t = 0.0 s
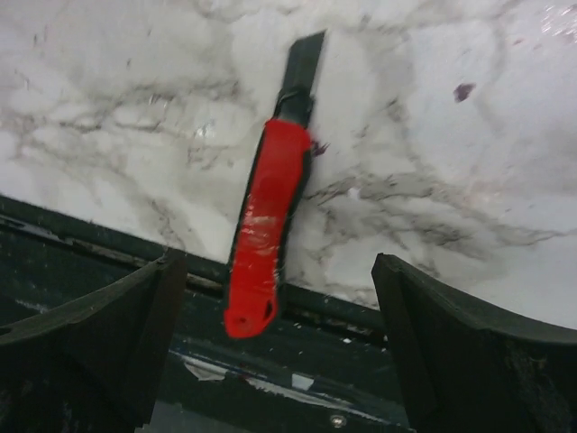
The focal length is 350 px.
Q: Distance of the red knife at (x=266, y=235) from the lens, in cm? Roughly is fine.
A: About 20 cm.
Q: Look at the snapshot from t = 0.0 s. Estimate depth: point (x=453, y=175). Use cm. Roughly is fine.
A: About 19 cm.
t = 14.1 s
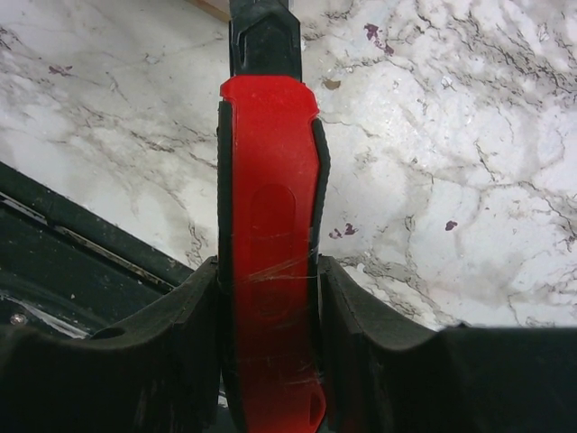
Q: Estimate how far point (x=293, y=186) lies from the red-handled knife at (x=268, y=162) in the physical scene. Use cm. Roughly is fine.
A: About 1 cm.
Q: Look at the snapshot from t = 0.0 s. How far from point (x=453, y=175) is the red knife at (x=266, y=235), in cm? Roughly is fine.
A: About 11 cm.
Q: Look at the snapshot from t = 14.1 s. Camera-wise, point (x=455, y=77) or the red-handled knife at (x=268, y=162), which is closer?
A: The red-handled knife at (x=268, y=162).
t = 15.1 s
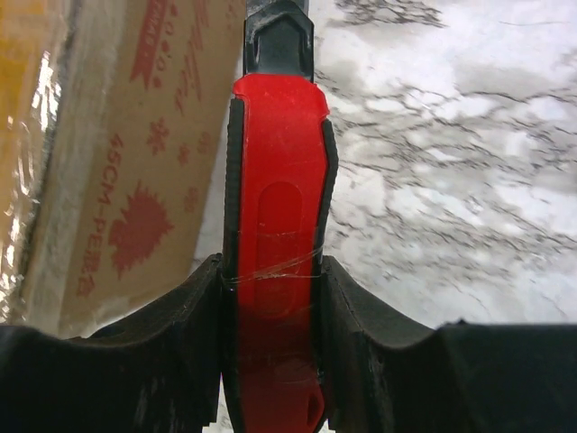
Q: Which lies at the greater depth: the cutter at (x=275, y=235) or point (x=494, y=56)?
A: Point (x=494, y=56).
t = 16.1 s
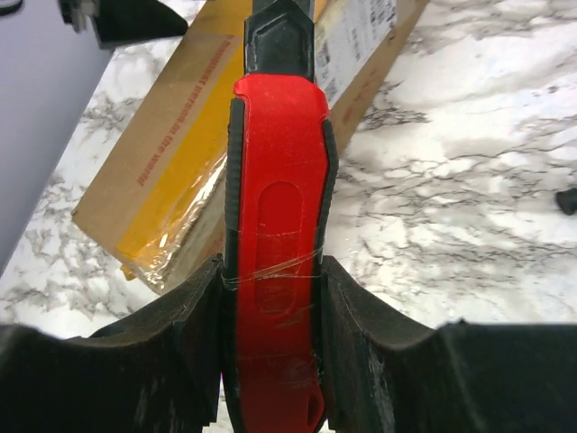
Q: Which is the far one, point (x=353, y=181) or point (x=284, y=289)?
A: Point (x=353, y=181).
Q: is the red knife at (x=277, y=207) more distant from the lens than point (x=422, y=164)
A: No.
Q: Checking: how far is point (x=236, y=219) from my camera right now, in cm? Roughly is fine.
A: About 10 cm.
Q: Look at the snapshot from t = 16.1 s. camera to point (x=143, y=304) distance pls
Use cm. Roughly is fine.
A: About 41 cm.
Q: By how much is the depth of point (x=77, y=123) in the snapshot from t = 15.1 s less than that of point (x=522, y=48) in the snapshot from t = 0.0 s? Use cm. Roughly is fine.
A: 4 cm.
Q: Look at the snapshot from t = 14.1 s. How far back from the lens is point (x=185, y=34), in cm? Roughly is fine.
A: About 22 cm.
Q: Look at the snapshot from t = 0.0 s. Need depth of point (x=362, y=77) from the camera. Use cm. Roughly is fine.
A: About 18 cm.
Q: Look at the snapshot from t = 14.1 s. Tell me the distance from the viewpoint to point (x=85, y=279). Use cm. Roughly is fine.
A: About 27 cm.
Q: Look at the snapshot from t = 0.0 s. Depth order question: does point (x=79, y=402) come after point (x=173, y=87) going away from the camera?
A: No.
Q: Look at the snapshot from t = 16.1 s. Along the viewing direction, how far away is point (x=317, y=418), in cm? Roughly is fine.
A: About 12 cm.
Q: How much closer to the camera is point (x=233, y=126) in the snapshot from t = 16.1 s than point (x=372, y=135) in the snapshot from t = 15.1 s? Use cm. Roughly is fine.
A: 13 cm.
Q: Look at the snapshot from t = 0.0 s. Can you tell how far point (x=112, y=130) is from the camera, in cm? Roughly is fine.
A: About 22 cm.
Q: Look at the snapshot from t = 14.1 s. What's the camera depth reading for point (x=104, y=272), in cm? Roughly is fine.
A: About 27 cm.
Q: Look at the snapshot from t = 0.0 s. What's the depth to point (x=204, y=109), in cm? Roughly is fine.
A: About 21 cm.
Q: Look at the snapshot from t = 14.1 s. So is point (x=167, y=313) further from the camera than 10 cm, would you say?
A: No.
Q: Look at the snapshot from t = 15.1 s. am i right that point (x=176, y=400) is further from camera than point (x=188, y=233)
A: No.
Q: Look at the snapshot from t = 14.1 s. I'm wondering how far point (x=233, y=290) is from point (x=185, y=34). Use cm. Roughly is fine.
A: About 18 cm.
